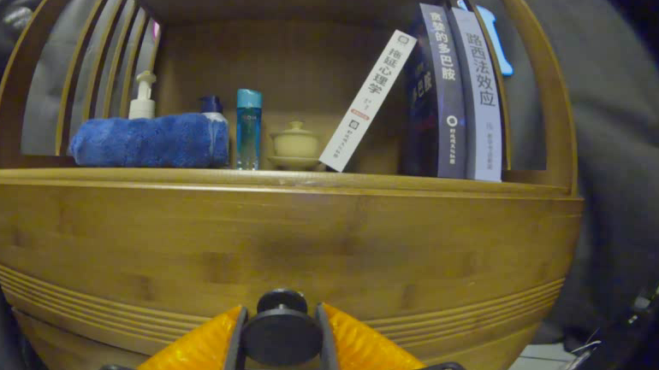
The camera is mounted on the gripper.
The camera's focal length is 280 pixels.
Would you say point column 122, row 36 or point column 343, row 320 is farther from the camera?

point column 122, row 36

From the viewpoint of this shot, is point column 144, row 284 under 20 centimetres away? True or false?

true

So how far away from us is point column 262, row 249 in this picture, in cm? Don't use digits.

fourteen centimetres

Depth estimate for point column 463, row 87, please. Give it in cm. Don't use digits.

twenty-eight centimetres

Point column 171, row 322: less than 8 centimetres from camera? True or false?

false

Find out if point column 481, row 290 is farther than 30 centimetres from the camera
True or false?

false

